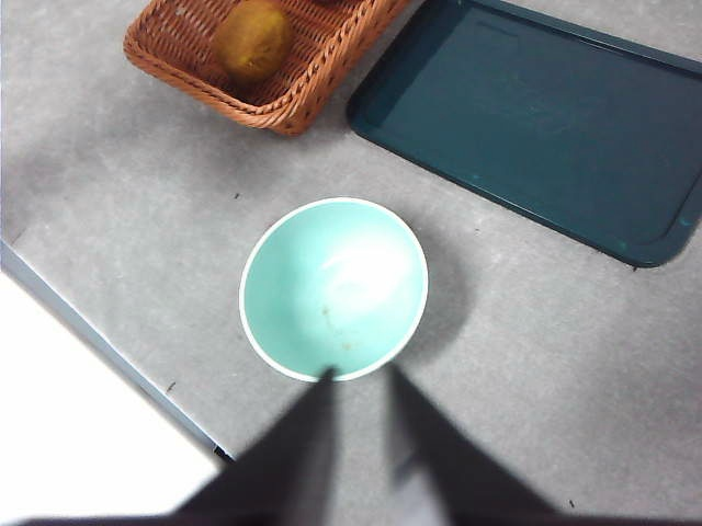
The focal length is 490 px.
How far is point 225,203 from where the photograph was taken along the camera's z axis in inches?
16.17

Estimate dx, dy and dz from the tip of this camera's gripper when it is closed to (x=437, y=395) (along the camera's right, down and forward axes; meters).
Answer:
(0.049, 0.057, 0.196)

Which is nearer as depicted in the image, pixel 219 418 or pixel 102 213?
pixel 219 418

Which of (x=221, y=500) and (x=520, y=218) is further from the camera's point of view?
(x=520, y=218)

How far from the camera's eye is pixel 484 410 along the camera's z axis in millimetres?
309

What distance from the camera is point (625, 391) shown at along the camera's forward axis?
29.6cm

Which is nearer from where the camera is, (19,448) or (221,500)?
(221,500)

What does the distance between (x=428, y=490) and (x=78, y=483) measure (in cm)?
36.8

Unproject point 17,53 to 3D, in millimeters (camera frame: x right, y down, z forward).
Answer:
(-382, -233, 550)

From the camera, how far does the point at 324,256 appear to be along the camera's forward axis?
360 millimetres

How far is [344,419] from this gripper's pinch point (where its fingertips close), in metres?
0.217

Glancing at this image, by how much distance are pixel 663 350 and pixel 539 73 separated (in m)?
0.221

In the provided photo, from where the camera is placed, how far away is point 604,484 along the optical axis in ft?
0.921

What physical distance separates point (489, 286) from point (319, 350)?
124 mm

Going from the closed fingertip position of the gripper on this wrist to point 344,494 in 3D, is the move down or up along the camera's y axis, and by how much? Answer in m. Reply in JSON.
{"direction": "down", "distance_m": 0.116}

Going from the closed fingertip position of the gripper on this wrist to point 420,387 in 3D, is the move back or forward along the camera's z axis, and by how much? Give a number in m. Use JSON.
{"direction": "forward", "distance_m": 0.200}

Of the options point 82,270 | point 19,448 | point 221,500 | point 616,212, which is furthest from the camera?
point 82,270

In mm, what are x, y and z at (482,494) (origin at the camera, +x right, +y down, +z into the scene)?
(17, 33, 70)

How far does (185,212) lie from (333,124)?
0.145 metres

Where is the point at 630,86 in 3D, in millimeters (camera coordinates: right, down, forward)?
(198, -129, 364)

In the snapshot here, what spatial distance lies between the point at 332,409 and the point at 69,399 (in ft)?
1.176

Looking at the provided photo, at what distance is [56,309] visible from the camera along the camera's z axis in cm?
41.2

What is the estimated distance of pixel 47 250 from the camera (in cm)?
43.2

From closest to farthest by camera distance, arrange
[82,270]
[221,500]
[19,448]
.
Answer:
[221,500], [19,448], [82,270]

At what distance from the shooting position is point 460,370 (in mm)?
321

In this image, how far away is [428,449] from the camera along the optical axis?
0.081 m

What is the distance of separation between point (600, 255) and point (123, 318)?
0.353 m
